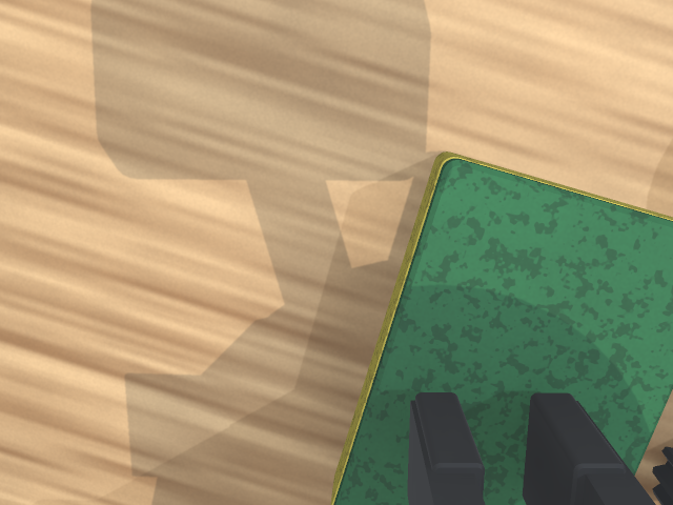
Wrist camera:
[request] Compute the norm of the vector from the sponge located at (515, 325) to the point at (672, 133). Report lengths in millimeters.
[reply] 57
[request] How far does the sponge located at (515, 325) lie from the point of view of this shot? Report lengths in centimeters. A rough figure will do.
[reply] 13
